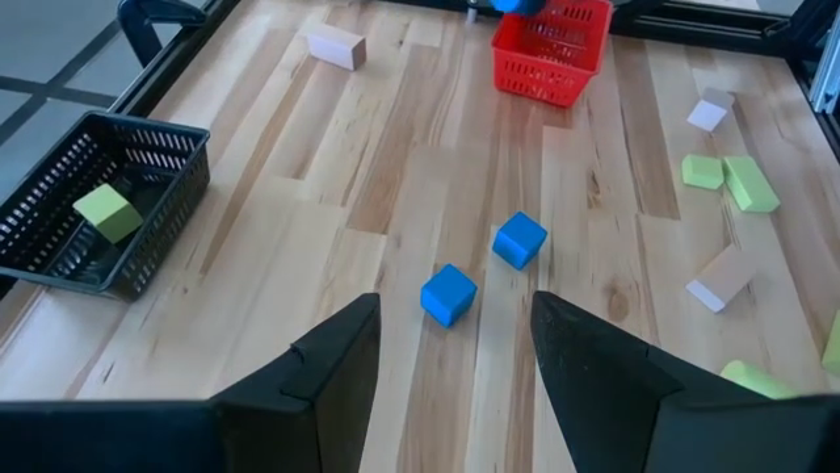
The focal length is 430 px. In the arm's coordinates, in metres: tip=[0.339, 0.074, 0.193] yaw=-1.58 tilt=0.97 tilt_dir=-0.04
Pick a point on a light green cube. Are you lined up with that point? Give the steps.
Light green cube: at (103, 205)
Spot straight below the gripper: (426, 452)
Error right in the picture ≈ -0.264 m
Error up in the picture ≈ 0.171 m
Picture right, in the arm's axes = (cos(yaw), sin(yaw)) = (cos(-1.58), sin(-1.58)) = (-0.009, -1.000)
Picture up, in the arm's axes = (-sin(yaw), cos(yaw)) = (1.000, -0.009)
Move = error right × picture right + error up × picture up = -0.264 × (-0.009, -1.000) + 0.171 × (1.000, -0.009) = (0.173, 0.262) m
Target = tip + move = (0.339, 0.074) + (0.173, 0.262) = (0.512, 0.336) m
Distance to move = √(0.173² + 0.262²) = 0.314 m
Lined up (within 0.02 m)? 0.314 ≥ 0.02, so no
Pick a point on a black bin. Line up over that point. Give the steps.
Black bin: at (141, 155)
Spot straight below the gripper: (426, 452)
Error right in the picture ≈ -0.264 m
Error up in the picture ≈ 0.239 m
Picture right, in the arm's axes = (cos(yaw), sin(yaw)) = (cos(-1.58), sin(-1.58)) = (-0.009, -1.000)
Picture up, in the arm's axes = (-sin(yaw), cos(yaw)) = (1.000, -0.009)
Move = error right × picture right + error up × picture up = -0.264 × (-0.009, -1.000) + 0.239 × (1.000, -0.009) = (0.241, 0.262) m
Target = tip + move = (0.339, 0.074) + (0.241, 0.262) = (0.580, 0.336) m
Distance to move = √(0.241² + 0.262²) = 0.356 m
Lined up before the move (within 0.02 m)? 0.356 ≥ 0.02, so no
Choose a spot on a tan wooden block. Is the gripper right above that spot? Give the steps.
Tan wooden block: at (727, 275)
Spot straight below the gripper: (426, 452)
Error right in the picture ≈ 0.251 m
Error up in the picture ≈ 0.132 m
Picture right, in the arm's axes = (cos(yaw), sin(yaw)) = (cos(-1.58), sin(-1.58)) = (-0.009, -1.000)
Picture up, in the arm's axes = (-sin(yaw), cos(yaw)) = (1.000, -0.009)
Move = error right × picture right + error up × picture up = 0.251 × (-0.009, -1.000) + 0.132 × (1.000, -0.009) = (0.130, -0.252) m
Target = tip + move = (0.339, 0.074) + (0.130, -0.252) = (0.469, -0.178) m
Distance to move = √(0.130² + (-0.252)²) = 0.284 m
Lined up (within 0.02 m)? 0.284 ≥ 0.02, so no
